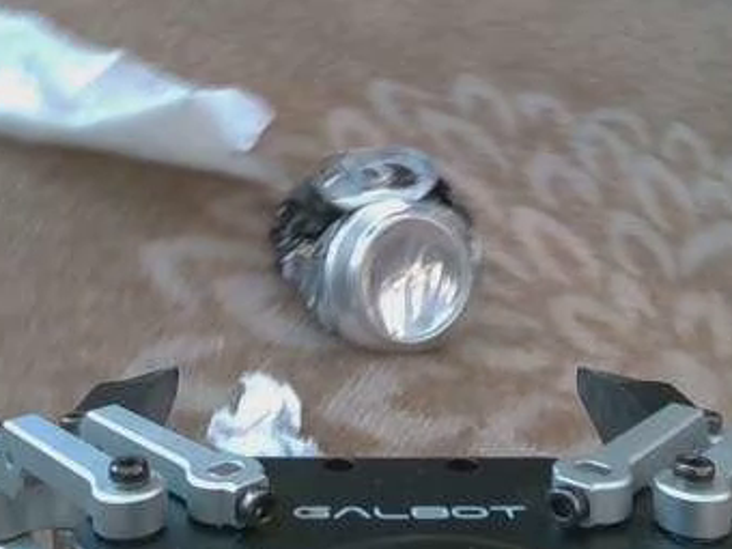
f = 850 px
the can located at x=382, y=261 observed depth (centimeters) = 31.6
depth reading for the paper scrap located at x=59, y=85 (centimeters) = 38.6
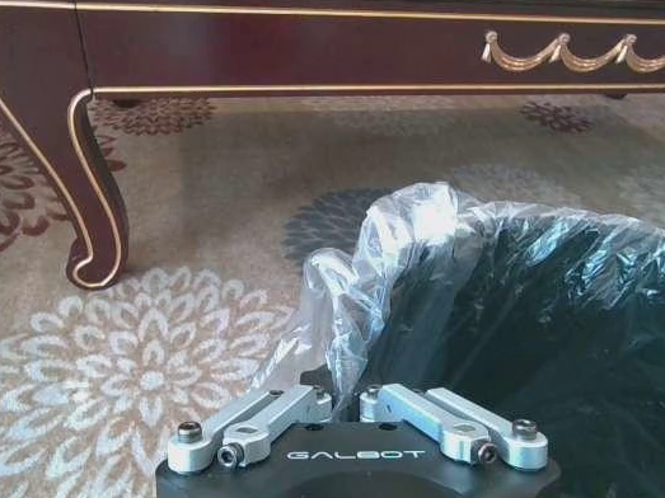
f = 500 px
the point at x=136, y=318 observed depth (centimeters) = 72.6
depth reading for the point at x=113, y=118 (centimeters) = 122.2
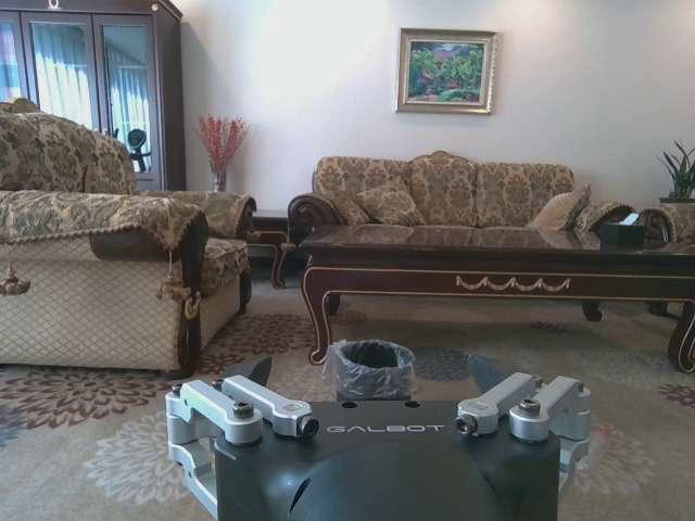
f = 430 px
the bin located at x=369, y=370 observed depth (centimeters) = 110.6
depth reading for the point at x=53, y=399 (centimeters) = 141.0
